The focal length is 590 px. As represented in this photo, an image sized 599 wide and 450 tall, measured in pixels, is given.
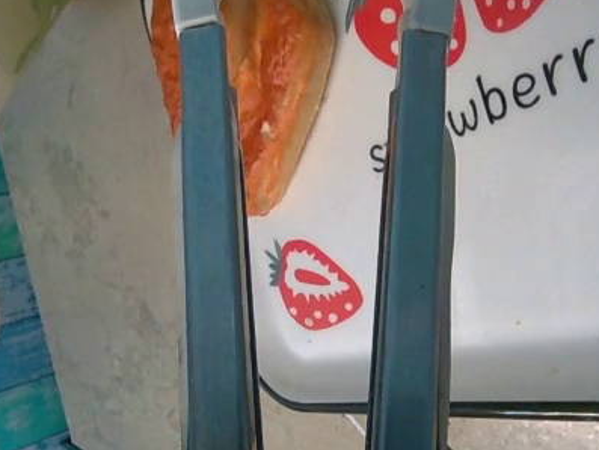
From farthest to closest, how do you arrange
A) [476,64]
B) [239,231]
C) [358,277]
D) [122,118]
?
[122,118], [358,277], [476,64], [239,231]

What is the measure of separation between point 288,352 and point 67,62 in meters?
0.317

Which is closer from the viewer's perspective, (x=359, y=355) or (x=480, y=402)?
(x=480, y=402)

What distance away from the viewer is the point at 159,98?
37.8cm

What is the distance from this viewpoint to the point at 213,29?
0.288 ft

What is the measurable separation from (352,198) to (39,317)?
64.6 centimetres

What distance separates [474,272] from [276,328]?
5.25 inches

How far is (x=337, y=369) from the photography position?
0.285 meters

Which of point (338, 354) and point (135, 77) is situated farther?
point (135, 77)

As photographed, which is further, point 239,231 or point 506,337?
point 506,337

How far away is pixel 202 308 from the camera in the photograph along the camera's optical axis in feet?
0.251

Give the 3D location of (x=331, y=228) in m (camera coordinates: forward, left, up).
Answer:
(0.272, -0.015, -0.002)

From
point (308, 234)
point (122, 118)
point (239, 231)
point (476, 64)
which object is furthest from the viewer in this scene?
point (122, 118)

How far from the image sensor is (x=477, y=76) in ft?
0.662

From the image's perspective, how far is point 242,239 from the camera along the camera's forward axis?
80 mm

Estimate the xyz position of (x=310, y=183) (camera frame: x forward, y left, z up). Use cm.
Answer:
(27.7, -0.5, 1.9)

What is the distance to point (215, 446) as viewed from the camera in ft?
0.235

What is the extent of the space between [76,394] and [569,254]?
0.615 meters

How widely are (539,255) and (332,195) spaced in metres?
0.099

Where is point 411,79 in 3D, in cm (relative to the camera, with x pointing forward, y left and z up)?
(8.3, -1.6, 2.0)

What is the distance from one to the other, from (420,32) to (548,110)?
117 millimetres

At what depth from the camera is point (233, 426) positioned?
72 mm

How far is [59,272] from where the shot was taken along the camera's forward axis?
61.7cm
